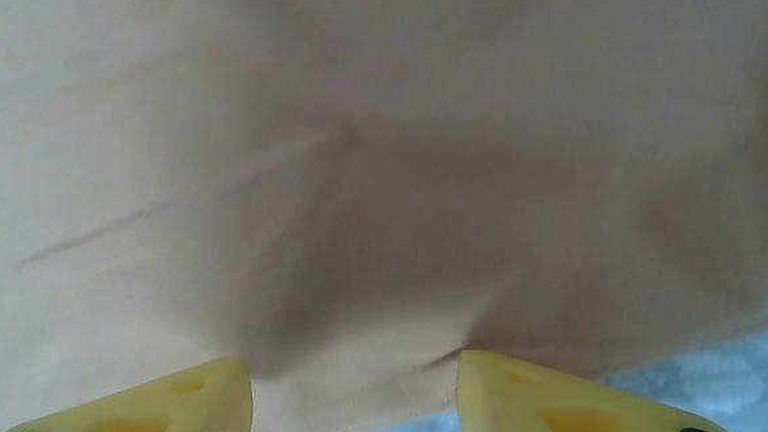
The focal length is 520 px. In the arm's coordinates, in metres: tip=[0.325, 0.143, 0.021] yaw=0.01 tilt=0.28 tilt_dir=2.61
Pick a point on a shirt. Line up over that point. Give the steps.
Shirt: pixel (320, 171)
Where the gripper would land: (363, 353)
Error right in the image ~ -0.007 m
Error up in the image ~ 0.037 m
Image right, in the arm's axes = (cos(yaw), sin(yaw)) = (cos(0.01), sin(0.01)) = (1.000, 0.010)
Image up, in the arm's axes = (-sin(yaw), cos(yaw)) = (-0.010, 1.000)
Move = error right * image right + error up * image up = -0.007 * (1.000, 0.010) + 0.037 * (-0.010, 1.000) = (-0.007, 0.037) m
Goal = tip + move = (0.325, 0.143) + (-0.007, 0.037) = (0.318, 0.180) m
Length of the move = sqrt((-0.007)**2 + 0.037**2) = 0.038 m
Already lined up (within 0.02 m)? 0.038 >= 0.02, so no
